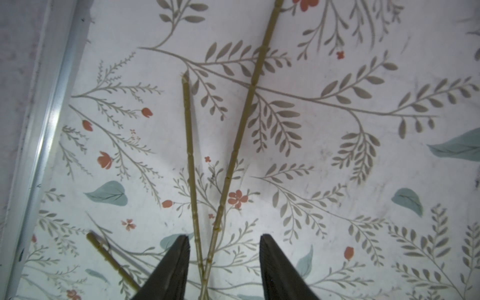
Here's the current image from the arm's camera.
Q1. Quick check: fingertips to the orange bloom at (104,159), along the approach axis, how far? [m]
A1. 0.04 meters.

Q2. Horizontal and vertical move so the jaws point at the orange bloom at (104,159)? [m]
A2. Left 0.09 meters, then up 0.03 meters.

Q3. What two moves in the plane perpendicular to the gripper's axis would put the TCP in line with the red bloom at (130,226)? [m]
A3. Left 0.07 meters, then down 0.02 meters.

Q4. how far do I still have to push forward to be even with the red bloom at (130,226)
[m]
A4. 0.03 meters.

